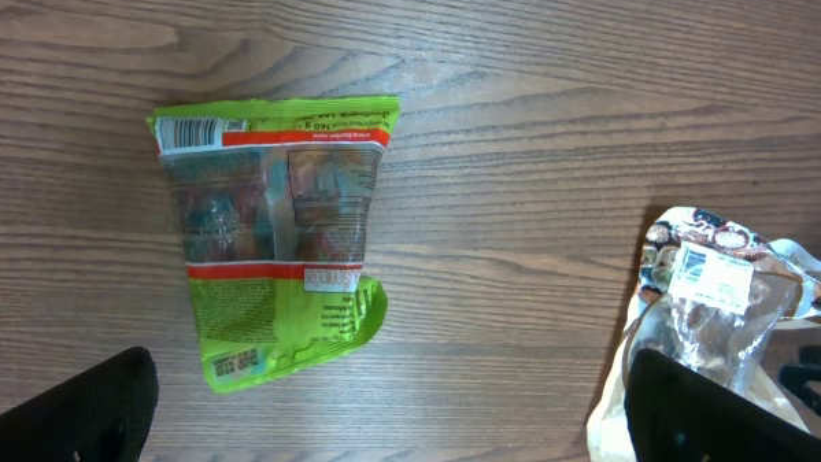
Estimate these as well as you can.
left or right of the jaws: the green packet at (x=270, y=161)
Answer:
left
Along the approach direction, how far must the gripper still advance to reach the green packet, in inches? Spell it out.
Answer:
six inches
